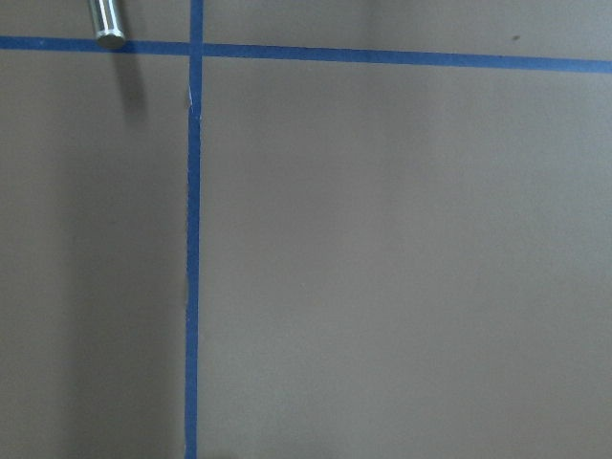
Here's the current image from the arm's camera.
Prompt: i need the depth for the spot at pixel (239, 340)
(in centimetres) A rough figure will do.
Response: 36

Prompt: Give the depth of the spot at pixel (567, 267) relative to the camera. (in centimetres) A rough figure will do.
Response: 38

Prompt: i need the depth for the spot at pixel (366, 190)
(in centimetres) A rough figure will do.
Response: 36

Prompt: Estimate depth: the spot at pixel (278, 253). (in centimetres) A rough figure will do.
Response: 36

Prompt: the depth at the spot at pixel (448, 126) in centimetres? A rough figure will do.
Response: 37

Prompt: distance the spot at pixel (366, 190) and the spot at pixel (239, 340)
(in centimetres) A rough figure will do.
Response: 16

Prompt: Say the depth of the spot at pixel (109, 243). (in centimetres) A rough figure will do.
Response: 35

